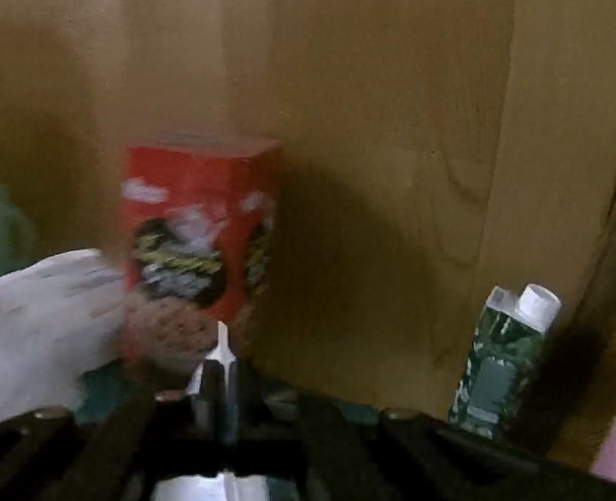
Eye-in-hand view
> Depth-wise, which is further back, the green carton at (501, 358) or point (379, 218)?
point (379, 218)
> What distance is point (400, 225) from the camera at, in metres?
~0.398 m
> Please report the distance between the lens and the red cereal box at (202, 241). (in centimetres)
~33.2 cm
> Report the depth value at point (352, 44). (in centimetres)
~36.3 cm
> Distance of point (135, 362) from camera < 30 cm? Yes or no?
no
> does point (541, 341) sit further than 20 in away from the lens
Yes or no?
no
